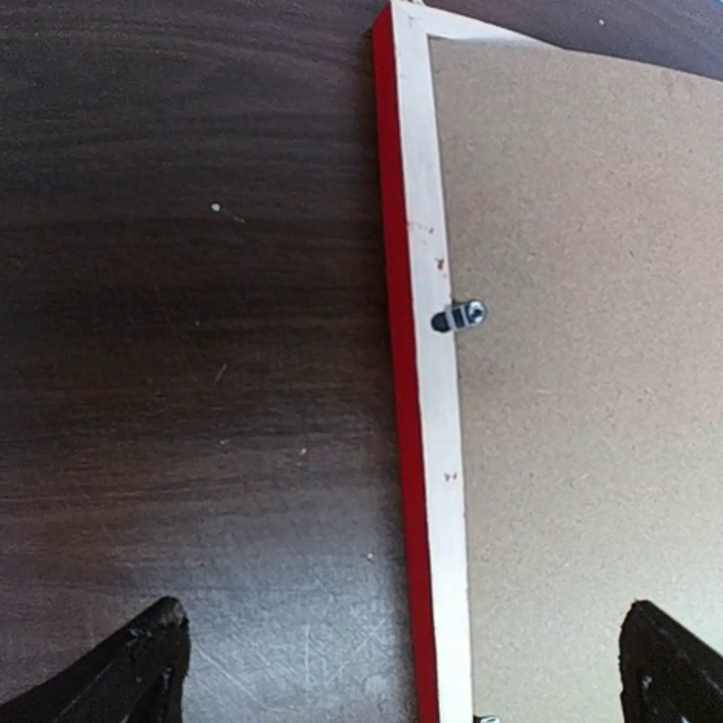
Up or down, going by the wrist camera, to point the end effector at the small metal clip at (464, 315)? -> up
Up or down, going by the wrist camera, to point the end effector at the brown board at (669, 248)? -> up
How far past the fingertips, in the pointing direction, is the brown board at (669, 248)? -> ~6.1 in
Horizontally speaking, is the brown board at (669, 248) right of the tool tip? -> yep
